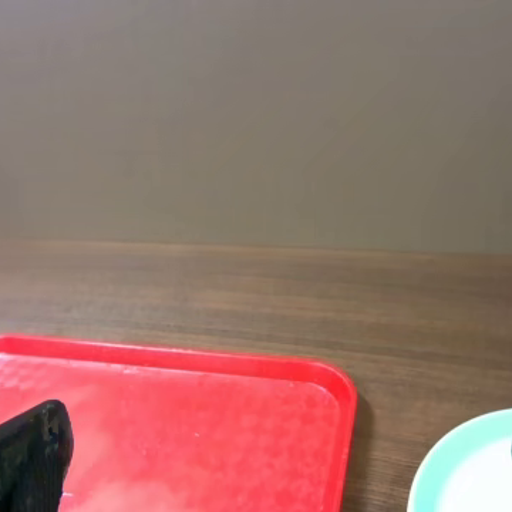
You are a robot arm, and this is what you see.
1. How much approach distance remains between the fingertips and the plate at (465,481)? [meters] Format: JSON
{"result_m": 0.131}
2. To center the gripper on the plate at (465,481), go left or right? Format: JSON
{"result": "right"}
